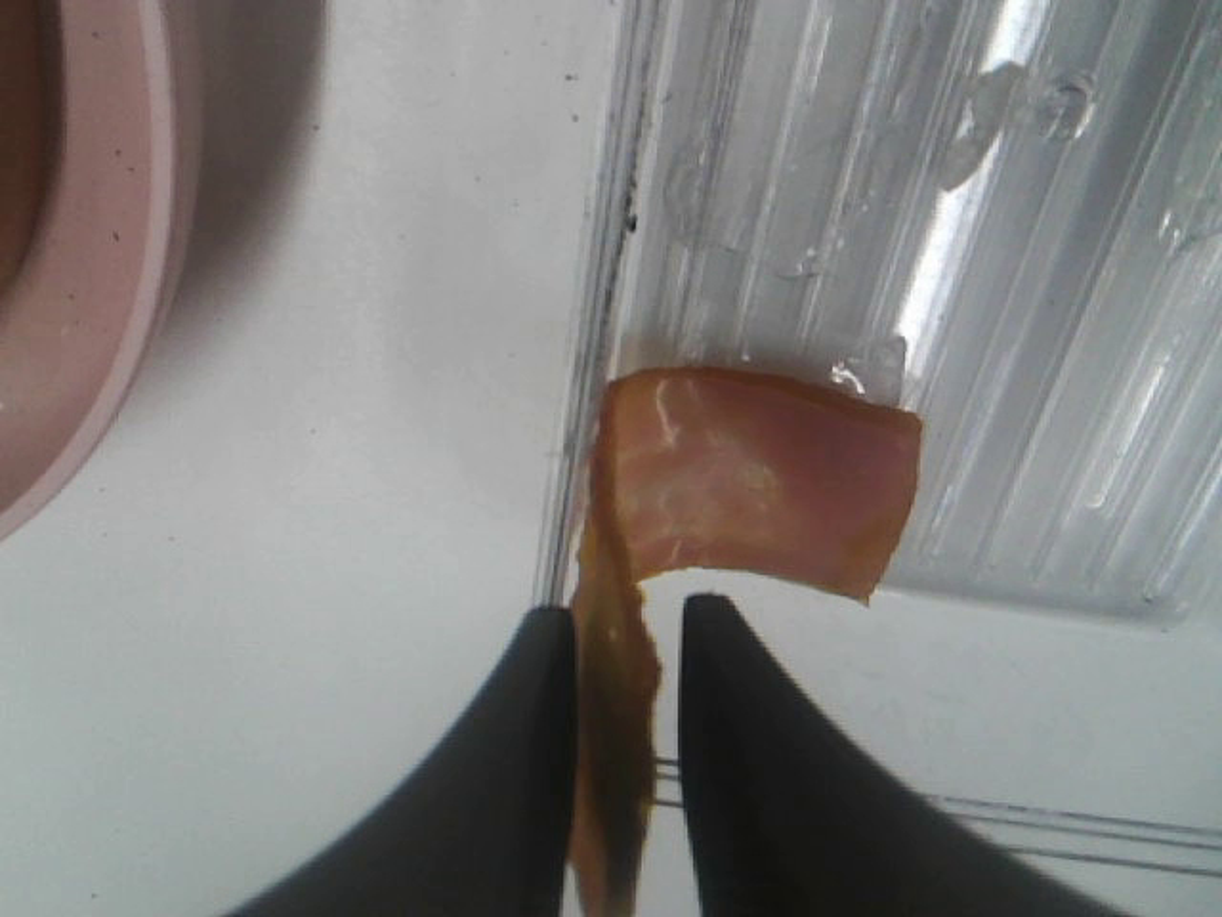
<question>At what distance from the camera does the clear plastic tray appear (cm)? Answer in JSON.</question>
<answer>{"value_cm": 16.0}</answer>
